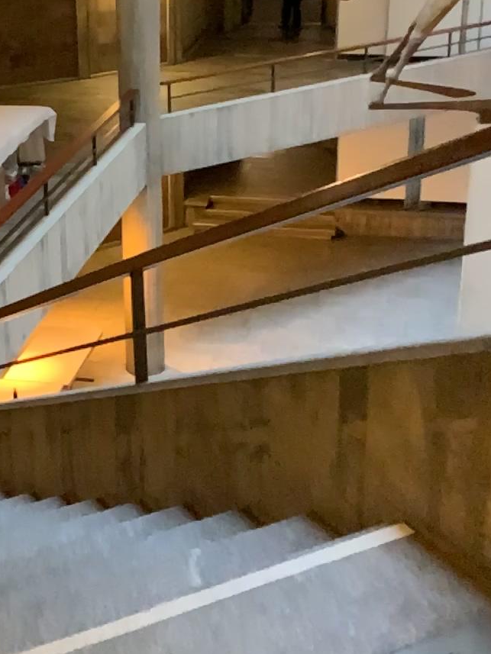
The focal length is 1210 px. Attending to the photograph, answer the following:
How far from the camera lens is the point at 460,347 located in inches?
98.9

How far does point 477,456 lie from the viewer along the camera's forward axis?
99.4 inches

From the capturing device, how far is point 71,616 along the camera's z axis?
101 inches

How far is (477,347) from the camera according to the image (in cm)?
247

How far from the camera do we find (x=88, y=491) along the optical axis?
4246mm

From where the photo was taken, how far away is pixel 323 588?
8.36 feet

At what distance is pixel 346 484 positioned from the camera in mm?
2973

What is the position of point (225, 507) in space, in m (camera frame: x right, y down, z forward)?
(-0.06, 0.52, 3.50)

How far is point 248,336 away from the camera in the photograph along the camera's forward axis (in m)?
3.47

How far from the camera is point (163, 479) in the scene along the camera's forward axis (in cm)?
380
